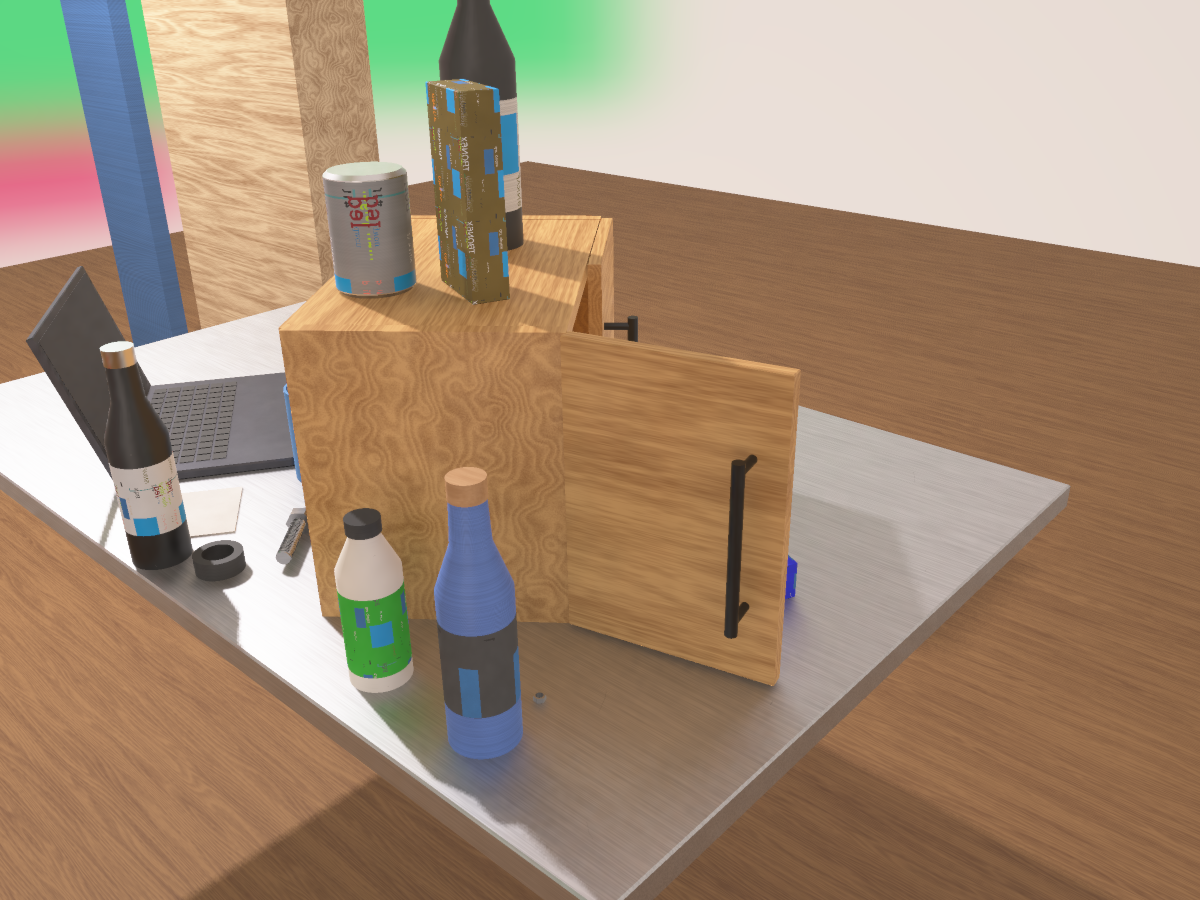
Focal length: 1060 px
(1) farther from camera: the box located at (469, 188) or the bolt located at (292, 535)?
Solution: the bolt
(2) How far is the spot at (143, 529) from where the picture was taken?
Solution: 106.8 centimeters
(3) What's the camera's distance to the spot at (490, 505)?
Solution: 94.4 centimeters
(4) Okay, the spot at (966, 408) versus the spot at (211, 588): which one's closer to the camera?
Solution: the spot at (211, 588)
(5) If I drew a straight line from the bolt located at (292, 535) to the box located at (469, 188), how long would it be?
Solution: 42.9 centimeters
(6) What's the camera's distance to the can located at (370, 229)?
Solution: 93.5 centimeters
(7) Please tell me the depth of the spot at (1132, 589) as seen from the camera.
Solution: 234.1 centimeters
(8) Looking at this photo, what's the depth of the spot at (182, 357)?
Solution: 166.1 centimeters
